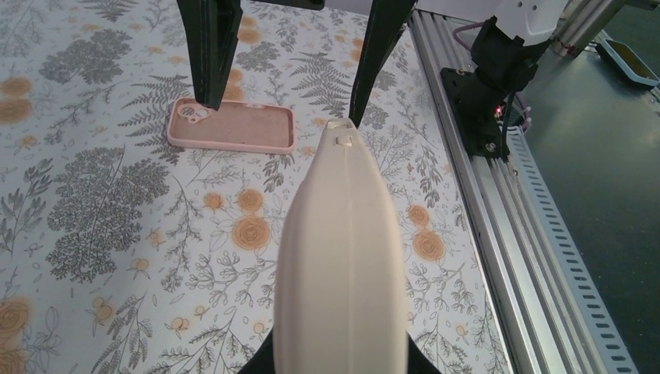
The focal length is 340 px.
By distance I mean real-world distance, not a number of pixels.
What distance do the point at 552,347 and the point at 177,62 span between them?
23.02 inches

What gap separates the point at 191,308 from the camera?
0.301 meters

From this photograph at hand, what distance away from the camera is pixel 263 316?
310mm

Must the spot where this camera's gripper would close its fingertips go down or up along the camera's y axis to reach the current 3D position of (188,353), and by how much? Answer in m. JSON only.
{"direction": "down", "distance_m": 0.106}

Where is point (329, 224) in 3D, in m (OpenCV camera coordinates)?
(0.000, 0.007, 0.066)

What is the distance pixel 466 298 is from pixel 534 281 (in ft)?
0.323

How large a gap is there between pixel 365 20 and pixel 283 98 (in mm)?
304

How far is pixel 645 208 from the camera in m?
0.518

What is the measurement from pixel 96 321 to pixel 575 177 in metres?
0.642

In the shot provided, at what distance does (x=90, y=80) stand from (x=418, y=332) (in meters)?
0.491

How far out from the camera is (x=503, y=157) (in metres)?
0.502

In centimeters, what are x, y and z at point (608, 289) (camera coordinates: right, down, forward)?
(34.2, 12.8, 41.2)

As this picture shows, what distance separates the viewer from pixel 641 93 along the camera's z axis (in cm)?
74.0

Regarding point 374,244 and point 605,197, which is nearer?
point 374,244

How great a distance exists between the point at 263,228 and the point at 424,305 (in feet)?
0.618

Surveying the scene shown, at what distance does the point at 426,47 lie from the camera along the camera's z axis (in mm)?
652

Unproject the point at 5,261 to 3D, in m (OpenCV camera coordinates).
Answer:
(-0.282, 0.065, 0.289)

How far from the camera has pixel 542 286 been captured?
0.395m

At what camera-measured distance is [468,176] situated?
47.5 centimetres

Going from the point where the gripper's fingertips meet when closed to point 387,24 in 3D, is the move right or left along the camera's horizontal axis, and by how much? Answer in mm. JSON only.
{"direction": "right", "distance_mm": 23}

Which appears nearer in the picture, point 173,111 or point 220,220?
point 220,220

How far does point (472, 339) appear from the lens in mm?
342

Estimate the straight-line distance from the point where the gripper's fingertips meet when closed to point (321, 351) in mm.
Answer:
40

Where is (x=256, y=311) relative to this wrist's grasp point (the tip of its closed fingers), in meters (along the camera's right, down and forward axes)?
(-0.071, 0.082, 0.217)

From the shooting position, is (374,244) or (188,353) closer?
(374,244)

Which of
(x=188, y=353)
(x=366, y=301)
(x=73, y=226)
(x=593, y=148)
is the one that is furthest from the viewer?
(x=593, y=148)

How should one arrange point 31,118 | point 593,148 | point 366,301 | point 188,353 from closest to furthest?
point 366,301, point 188,353, point 31,118, point 593,148
